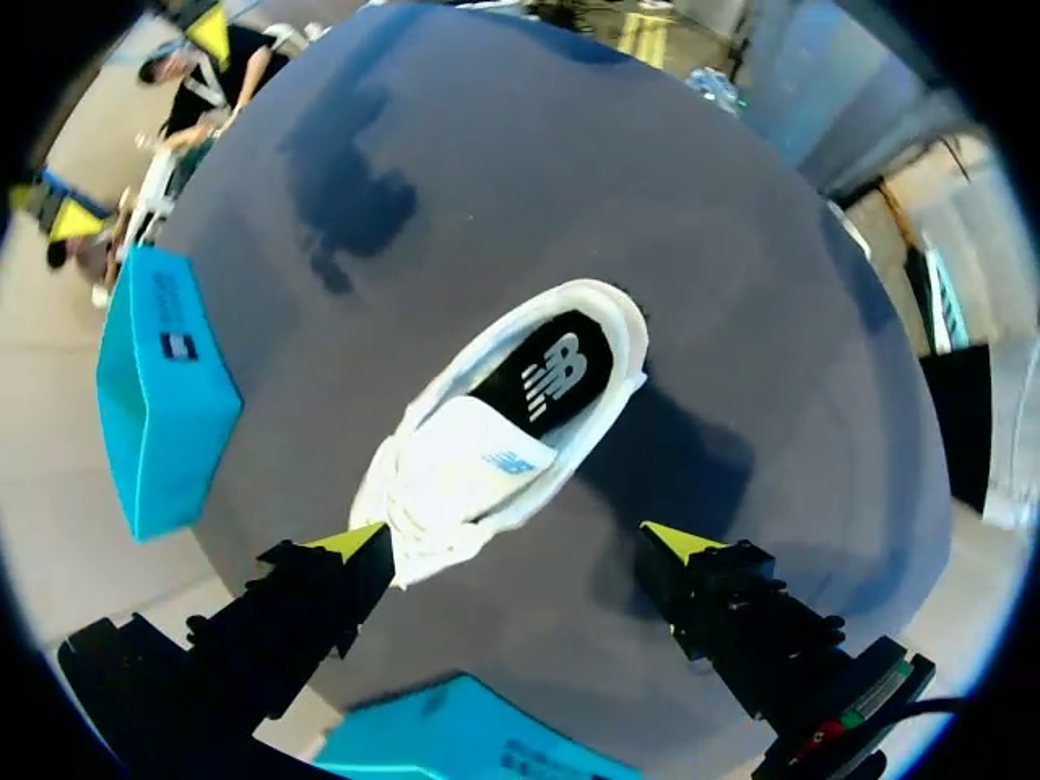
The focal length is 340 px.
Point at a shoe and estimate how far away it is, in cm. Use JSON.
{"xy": [496, 434], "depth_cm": 16.5}
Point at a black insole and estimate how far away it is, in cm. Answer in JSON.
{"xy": [554, 374], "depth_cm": 22.5}
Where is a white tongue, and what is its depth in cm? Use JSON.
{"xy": [467, 459], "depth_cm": 17.5}
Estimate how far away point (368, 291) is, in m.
0.291
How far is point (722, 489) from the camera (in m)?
0.245
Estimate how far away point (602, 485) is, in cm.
26.1
